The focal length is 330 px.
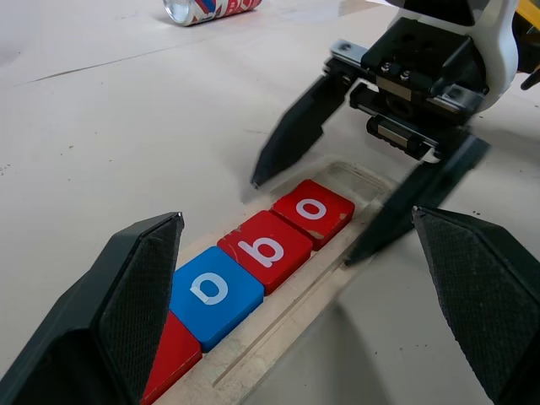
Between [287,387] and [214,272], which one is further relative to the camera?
[214,272]

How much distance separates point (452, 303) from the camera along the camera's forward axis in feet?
0.271

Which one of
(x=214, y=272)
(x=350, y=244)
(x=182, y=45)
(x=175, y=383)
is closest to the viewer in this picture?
(x=175, y=383)

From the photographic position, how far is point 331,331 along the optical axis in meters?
0.125

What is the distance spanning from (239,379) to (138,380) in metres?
0.047

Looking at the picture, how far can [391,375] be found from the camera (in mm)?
114

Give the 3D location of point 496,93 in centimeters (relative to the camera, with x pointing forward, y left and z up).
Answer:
(14.7, -10.1, 4.9)

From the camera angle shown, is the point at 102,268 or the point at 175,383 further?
the point at 175,383

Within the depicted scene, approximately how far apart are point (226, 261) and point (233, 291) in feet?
0.046

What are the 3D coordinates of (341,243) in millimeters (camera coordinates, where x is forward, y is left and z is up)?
(152, -32, -19)

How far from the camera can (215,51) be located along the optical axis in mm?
335

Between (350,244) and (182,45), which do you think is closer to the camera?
(350,244)

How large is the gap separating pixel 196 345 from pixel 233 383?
1.7cm

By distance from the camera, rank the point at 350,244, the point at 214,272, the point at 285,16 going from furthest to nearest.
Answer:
1. the point at 285,16
2. the point at 350,244
3. the point at 214,272

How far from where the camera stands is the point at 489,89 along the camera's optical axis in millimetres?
147

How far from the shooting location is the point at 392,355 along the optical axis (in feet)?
0.389

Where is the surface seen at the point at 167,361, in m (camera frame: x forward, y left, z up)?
(0.105, 0.033, -0.051)

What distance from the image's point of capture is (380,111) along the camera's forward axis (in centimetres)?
17.1

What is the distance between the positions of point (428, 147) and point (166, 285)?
0.428ft

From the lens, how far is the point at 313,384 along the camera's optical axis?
11.0 centimetres

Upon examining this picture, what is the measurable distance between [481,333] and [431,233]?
0.029 meters

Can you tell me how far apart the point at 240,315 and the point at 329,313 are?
0.036 m

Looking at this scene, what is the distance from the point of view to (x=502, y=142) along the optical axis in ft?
0.779
